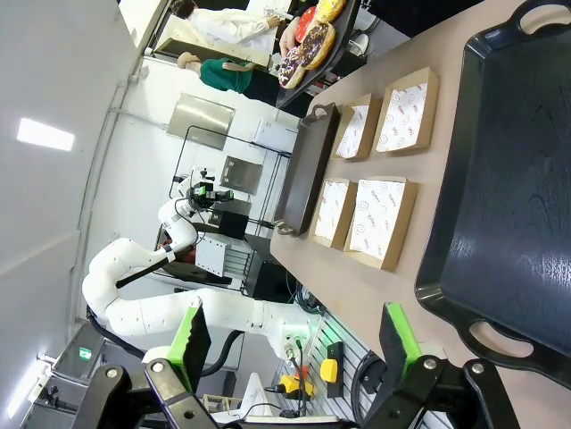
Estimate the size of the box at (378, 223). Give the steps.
Real size: about 15.1 cm
Edges: (369, 265), (390, 176)
Size in the image = sqrt((390 - 369)^2 + (265 - 176)^2) = 91 px
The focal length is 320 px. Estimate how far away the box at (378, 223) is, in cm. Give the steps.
Depth = focal length * real size / size in the image = 320 * 15.1 / 91 = 53.1 cm
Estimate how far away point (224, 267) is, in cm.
202.7
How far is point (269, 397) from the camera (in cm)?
106.7
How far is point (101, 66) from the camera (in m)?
2.681
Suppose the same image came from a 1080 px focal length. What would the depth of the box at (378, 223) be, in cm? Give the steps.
Depth = focal length * real size / size in the image = 1080 * 15.1 / 91 = 179.2 cm
